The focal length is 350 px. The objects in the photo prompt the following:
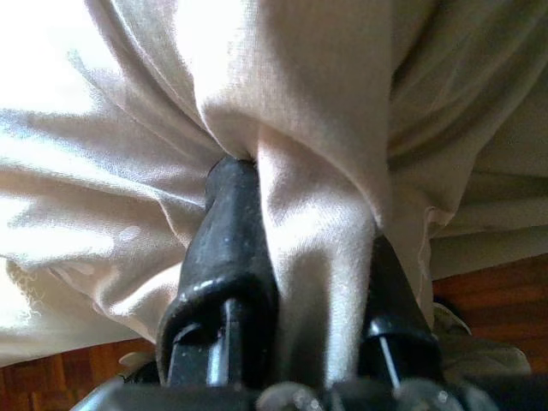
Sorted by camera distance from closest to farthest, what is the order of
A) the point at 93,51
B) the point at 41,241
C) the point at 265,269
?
the point at 265,269 → the point at 93,51 → the point at 41,241

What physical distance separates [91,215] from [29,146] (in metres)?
0.024

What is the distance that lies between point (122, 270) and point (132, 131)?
0.137 feet

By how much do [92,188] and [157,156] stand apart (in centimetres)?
2.3

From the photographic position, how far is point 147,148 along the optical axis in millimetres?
86

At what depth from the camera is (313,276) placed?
5.3 cm

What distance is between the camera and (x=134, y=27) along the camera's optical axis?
6.4 cm

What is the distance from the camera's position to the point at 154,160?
0.086 meters

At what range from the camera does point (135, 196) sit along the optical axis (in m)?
0.091

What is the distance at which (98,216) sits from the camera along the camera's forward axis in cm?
9.8

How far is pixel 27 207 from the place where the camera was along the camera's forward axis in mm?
101

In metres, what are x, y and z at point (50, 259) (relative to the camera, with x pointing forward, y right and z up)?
(0.107, -0.071, -0.018)

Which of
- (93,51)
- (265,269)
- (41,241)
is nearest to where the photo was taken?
(265,269)

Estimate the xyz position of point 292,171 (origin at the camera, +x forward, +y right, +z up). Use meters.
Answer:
(0.055, 0.003, 0.005)

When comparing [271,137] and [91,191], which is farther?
[91,191]

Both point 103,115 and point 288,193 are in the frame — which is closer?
point 288,193

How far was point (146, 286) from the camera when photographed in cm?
10.2

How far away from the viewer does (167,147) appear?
0.085 meters

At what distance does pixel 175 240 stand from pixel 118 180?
0.072 feet

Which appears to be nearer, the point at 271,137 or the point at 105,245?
the point at 271,137

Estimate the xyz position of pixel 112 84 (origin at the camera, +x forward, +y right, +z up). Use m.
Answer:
(0.076, -0.037, 0.027)

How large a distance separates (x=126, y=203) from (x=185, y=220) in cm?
1.9
